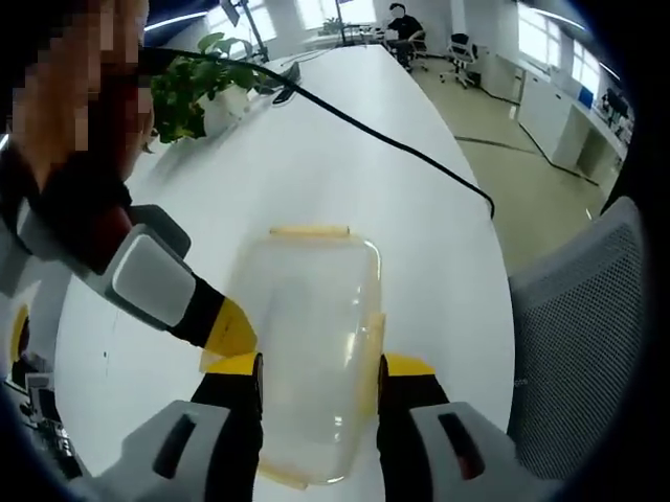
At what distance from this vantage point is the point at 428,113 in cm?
35.3

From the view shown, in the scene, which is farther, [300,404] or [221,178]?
[221,178]

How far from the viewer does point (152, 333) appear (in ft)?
0.72

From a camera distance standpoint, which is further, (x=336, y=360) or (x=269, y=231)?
(x=269, y=231)

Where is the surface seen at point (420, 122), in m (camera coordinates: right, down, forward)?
(0.168, -0.239, 0.335)

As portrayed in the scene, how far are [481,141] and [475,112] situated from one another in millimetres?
693

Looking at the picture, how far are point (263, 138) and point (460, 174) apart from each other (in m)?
0.37

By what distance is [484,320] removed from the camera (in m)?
0.17

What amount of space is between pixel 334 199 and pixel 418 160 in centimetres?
13.9

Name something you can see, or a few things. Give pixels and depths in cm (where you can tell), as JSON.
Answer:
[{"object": "white counter", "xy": [315, 157], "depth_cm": 32.2}, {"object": "clear container", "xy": [315, 356]}, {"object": "yellow latch", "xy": [309, 232], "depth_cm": 24.8}]

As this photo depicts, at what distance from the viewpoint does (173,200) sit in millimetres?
363

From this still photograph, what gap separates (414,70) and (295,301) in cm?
402.2

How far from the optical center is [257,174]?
0.33m

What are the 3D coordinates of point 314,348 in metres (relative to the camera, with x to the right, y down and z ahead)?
(-0.014, 0.087, 0.186)

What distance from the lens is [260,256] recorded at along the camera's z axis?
247 millimetres

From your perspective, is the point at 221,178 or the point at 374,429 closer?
the point at 374,429

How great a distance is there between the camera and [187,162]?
435mm

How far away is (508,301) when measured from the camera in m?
0.17
